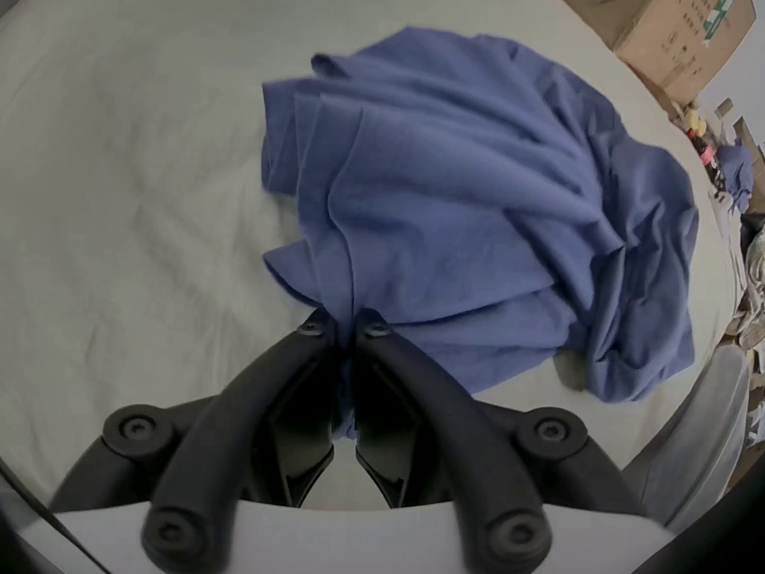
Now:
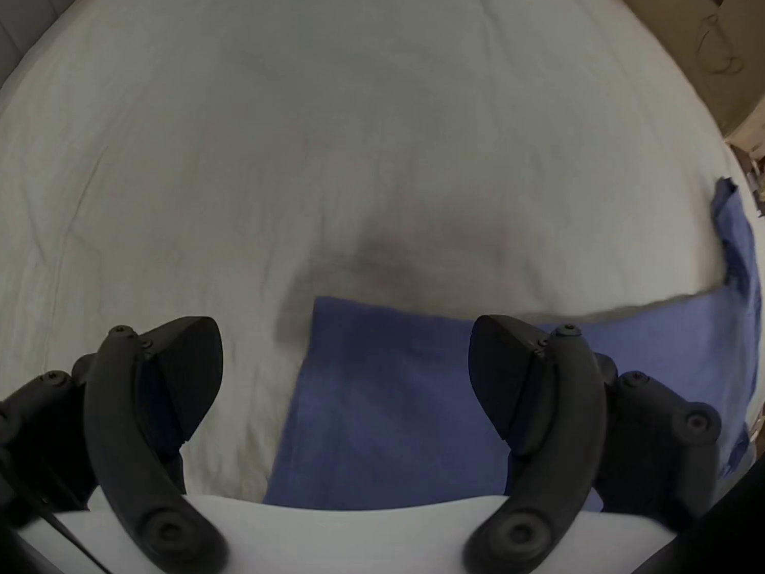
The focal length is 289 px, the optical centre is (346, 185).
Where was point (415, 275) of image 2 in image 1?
out of view
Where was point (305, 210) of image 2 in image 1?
out of view
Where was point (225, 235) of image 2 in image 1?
out of view
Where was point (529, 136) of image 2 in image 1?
out of view
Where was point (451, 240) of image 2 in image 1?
out of view
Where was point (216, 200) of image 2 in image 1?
out of view
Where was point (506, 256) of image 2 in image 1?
out of view
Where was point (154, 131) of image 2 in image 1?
out of view
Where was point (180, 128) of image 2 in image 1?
out of view
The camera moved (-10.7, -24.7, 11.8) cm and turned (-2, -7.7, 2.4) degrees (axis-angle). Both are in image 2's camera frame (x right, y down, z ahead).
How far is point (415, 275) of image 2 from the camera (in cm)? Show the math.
Match in image 1: out of view, so can't triangulate
Depth by eye ~ 13.4 cm
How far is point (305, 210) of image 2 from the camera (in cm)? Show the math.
Match in image 1: out of view, so can't triangulate
Depth by eye ~ 15.0 cm
